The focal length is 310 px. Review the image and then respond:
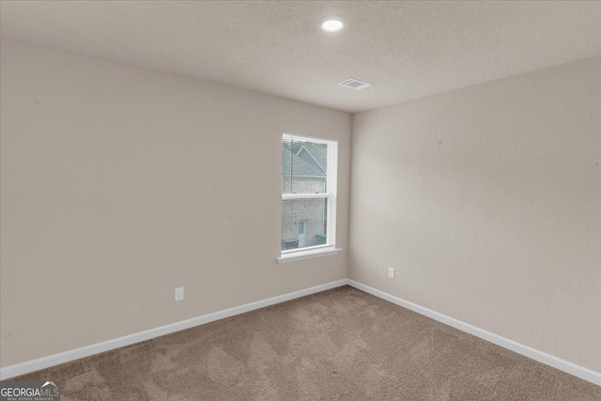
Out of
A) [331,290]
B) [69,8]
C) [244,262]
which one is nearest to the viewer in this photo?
[69,8]

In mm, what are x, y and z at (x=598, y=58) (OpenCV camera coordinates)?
(2173, -1033, 2232)

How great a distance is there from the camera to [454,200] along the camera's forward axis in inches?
122

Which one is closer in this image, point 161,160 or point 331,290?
point 161,160

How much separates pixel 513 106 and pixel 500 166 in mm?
522

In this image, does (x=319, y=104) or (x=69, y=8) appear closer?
(x=69, y=8)

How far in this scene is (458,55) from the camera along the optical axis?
2.27 metres

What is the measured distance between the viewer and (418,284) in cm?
344

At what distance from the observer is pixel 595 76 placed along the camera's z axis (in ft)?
7.36

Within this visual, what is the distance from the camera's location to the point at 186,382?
217cm

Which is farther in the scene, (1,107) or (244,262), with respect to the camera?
(244,262)

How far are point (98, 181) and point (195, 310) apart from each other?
1473mm

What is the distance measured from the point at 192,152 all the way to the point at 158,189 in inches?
18.3

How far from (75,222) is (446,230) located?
133 inches

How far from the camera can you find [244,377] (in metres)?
2.24

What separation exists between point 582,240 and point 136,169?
3604 mm

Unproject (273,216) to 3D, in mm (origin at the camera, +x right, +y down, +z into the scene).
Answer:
(-307, 183, 3512)

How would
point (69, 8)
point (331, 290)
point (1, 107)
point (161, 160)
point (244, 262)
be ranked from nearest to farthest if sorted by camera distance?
point (69, 8) → point (1, 107) → point (161, 160) → point (244, 262) → point (331, 290)

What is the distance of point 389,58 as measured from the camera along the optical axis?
92.8 inches

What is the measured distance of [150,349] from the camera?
2561 mm

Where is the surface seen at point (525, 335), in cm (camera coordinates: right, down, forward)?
(192, 116, 262)

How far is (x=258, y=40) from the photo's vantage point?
2094mm

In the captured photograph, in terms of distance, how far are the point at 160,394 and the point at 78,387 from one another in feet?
1.88
